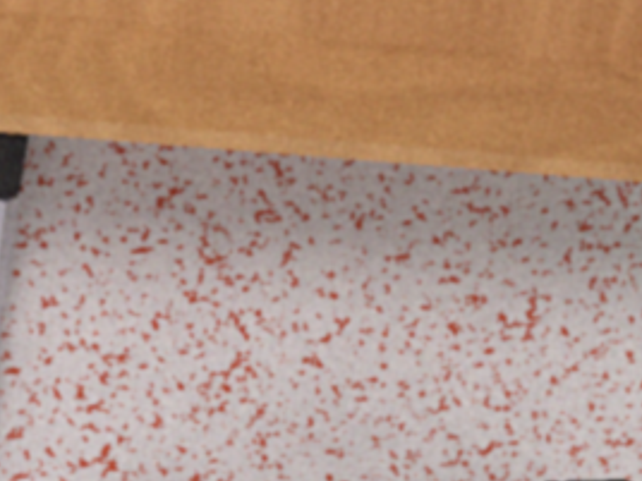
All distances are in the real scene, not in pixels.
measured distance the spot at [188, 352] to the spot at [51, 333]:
1in.
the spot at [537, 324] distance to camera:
8in.
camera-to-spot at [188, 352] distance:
8in.
